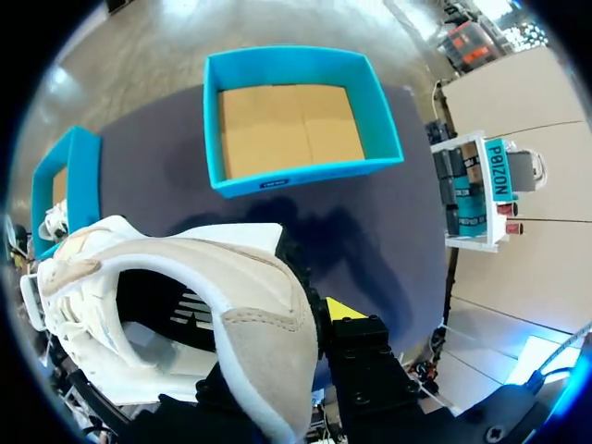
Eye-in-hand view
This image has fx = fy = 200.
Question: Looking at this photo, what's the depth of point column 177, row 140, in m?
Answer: About 0.359 meters.

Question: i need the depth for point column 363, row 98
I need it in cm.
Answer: About 40.6 centimeters.

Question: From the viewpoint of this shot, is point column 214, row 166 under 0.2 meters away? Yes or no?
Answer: No.

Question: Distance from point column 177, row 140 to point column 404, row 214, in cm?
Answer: About 65.5 centimeters.

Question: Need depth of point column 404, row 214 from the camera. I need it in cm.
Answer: About 53.3 centimeters.

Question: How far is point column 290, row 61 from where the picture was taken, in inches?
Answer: About 12.9 inches.

